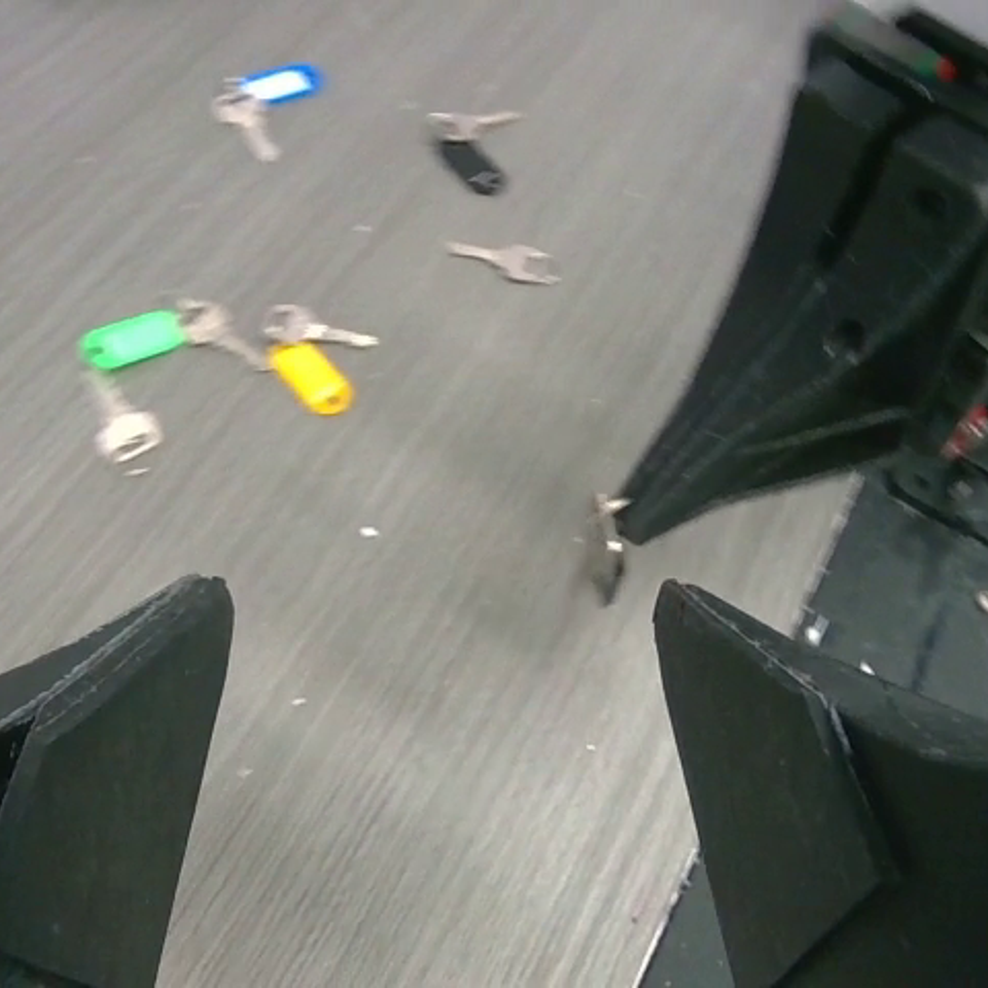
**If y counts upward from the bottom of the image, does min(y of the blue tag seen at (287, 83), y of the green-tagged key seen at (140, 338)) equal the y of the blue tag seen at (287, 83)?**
no

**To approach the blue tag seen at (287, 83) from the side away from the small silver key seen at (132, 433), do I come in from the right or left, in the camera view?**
right

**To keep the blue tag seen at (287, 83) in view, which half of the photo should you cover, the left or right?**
right

